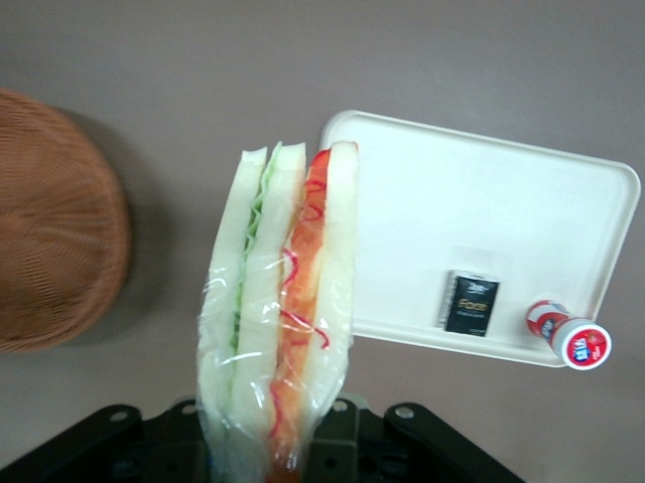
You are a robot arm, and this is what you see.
In terms of distance from the camera, does the point at column 212, row 135 exceed the point at column 275, row 300?
Yes
Give the pixel coordinates of a brown wicker basket. Don't guess: give 'unknown' if it isn't shown.
column 56, row 220
Is a sandwich in the frame?
Yes
What's the camera depth reading for the point at column 83, row 302?
46.5 centimetres
Compute the norm of the vector from the point at column 53, row 433 to the cream tray near column 423, row 201. Don't guess: give 'unknown' if it isn't shown.
58.9 centimetres
